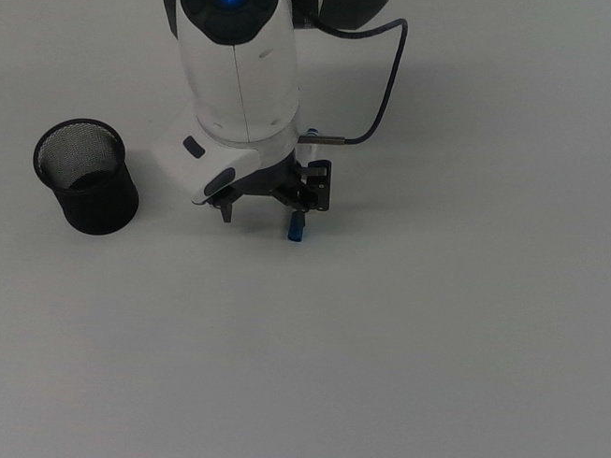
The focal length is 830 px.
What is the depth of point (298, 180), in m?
0.796
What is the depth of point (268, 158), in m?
0.700
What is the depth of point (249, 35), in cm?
56.7
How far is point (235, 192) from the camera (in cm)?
80.4
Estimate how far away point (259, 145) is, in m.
0.675
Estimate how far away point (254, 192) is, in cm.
76.3
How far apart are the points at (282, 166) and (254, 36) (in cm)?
18.9
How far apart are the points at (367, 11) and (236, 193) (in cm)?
22.7
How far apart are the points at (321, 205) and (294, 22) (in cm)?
21.3
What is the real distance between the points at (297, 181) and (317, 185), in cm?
2.0
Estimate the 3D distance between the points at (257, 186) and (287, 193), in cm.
8.2
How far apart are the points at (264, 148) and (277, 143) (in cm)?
1.3
